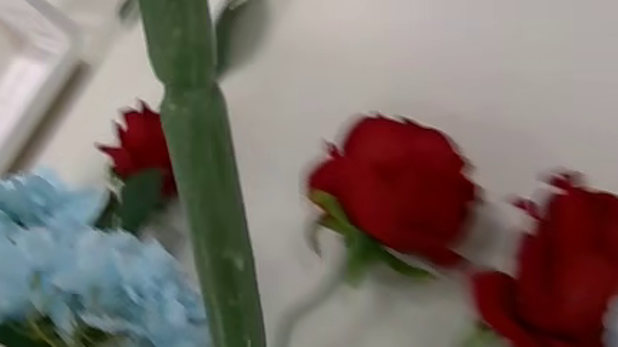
| the deep red rose bloom at pixel [396, 184] real width | 72 mm. |
| sensor-to-deep red rose bloom at pixel [396, 184] distance | 268 mm. |
| depth of the red flower at pixel [562, 283] | 202 mm. |
| direct distance the red flower at pixel [562, 283]–the deep red rose bloom at pixel [396, 184] | 89 mm. |
